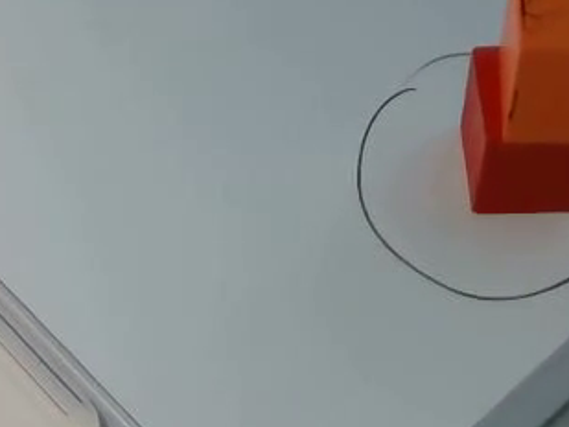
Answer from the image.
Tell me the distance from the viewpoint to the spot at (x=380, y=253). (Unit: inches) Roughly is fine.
19in
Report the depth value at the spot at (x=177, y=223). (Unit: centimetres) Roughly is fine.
49cm
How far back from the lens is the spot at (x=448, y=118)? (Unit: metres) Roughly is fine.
0.52m
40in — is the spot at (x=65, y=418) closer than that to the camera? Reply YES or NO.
YES
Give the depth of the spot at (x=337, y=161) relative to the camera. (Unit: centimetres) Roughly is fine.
51cm
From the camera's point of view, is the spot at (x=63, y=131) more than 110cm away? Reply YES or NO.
NO
